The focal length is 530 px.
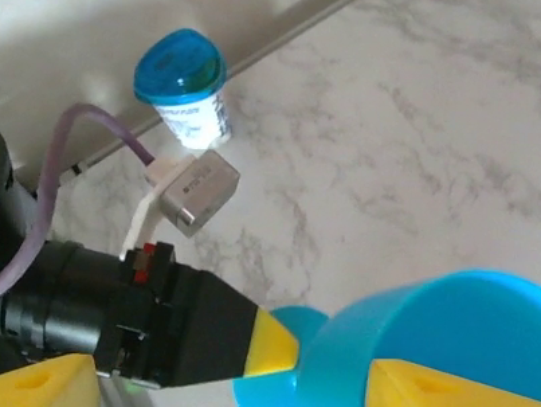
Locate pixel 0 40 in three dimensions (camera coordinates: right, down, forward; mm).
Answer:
(-289, -174, 537)

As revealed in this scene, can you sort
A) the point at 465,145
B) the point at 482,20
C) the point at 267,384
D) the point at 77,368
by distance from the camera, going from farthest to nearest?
the point at 482,20, the point at 465,145, the point at 267,384, the point at 77,368

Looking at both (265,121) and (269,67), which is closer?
(265,121)

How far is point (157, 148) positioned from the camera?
0.612m

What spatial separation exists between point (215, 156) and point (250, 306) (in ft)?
0.276

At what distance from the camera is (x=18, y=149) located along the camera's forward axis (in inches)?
24.93

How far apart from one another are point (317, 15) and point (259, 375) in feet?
1.852

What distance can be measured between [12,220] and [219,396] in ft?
0.866

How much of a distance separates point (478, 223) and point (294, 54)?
0.313 meters

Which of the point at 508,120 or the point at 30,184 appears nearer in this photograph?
the point at 508,120

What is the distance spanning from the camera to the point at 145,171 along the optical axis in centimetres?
32.9

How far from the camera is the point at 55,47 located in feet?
1.897

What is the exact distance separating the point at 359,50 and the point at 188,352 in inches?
18.97

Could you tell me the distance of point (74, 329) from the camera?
259 mm

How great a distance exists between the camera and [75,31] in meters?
0.580

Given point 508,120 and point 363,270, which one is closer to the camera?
point 363,270

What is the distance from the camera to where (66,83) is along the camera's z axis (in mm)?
614

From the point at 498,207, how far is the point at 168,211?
0.322m

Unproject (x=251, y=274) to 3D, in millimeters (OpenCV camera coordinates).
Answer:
(-18, 65, 492)

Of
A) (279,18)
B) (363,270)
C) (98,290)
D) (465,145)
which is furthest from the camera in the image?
(279,18)

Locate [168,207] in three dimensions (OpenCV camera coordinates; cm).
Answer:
(-5.5, 0.2, 28.2)

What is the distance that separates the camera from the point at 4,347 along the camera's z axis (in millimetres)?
345

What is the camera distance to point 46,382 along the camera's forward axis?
0.078m
